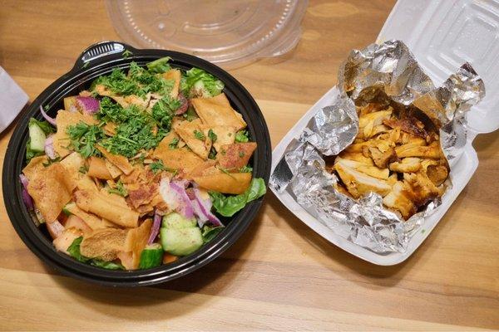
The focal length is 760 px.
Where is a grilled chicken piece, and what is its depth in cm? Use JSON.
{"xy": [360, 181], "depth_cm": 72.8}
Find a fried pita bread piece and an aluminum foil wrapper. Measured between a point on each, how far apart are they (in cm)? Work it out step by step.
Fried pita bread piece: at (106, 207), depth ~ 69.2 cm
Aluminum foil wrapper: at (342, 130), depth ~ 74.3 cm
Difference in the image plane ~ 23.1 cm
Depth difference = 74.3 - 69.2 = 5.1 cm
Total distance = sqrt(difference in the image plane**2 + depth difference**2) = sqrt(23.1**2 + 5.1**2) = 23.7 cm
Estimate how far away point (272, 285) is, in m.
0.74
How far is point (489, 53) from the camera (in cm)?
78.4
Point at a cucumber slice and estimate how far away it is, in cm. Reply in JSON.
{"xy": [181, 240], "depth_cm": 68.7}
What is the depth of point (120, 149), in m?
0.71
